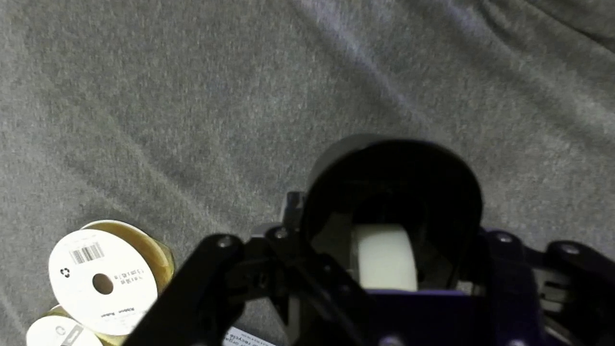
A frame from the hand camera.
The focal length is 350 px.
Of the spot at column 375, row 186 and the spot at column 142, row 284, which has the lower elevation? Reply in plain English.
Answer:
It's the spot at column 142, row 284.
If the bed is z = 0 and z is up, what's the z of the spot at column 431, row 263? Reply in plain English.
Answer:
It's 0.125 meters up.
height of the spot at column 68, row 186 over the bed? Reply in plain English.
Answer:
Its height is 0.000 meters.
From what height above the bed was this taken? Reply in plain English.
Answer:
The camera is at 0.262 meters.
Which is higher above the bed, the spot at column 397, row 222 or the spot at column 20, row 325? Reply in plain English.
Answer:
The spot at column 397, row 222 is higher.
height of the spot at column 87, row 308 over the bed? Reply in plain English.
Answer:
It's 0.020 meters up.
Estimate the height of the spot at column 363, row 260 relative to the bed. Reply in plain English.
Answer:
Its height is 0.143 meters.
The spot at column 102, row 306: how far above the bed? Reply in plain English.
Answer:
Its height is 0.020 meters.
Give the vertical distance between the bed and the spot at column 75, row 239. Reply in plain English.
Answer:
It's 0.015 meters up.
